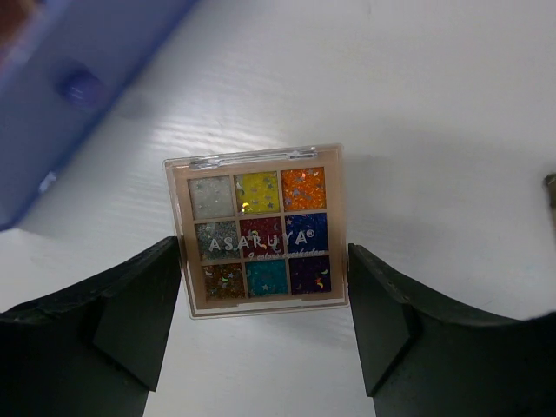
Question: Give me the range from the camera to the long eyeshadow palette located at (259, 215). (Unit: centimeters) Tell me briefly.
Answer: The distance from the camera to the long eyeshadow palette located at (259, 215) is 13.8 centimeters.

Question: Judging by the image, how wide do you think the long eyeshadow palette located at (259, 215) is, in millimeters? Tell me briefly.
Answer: The breadth of the long eyeshadow palette located at (259, 215) is about 68 millimeters.

